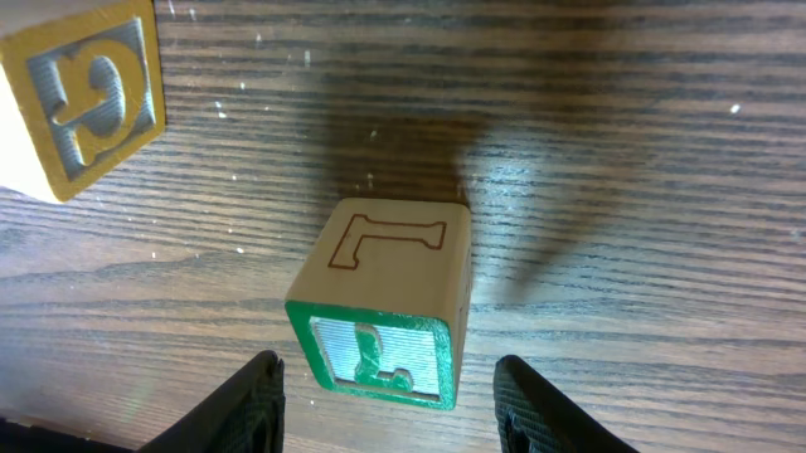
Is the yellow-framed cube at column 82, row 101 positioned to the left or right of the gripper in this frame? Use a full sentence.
In the photo, the yellow-framed cube at column 82, row 101 is found to the left of the gripper.
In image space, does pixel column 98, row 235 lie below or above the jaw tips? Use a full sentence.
In the picture, pixel column 98, row 235 is above the jaw tips.
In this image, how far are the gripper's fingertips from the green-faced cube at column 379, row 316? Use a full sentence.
The gap between the jaw tips and the green-faced cube at column 379, row 316 is about 1.2 in.
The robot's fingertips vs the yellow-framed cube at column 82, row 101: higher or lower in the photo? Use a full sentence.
The robot's fingertips are lower in the photo.
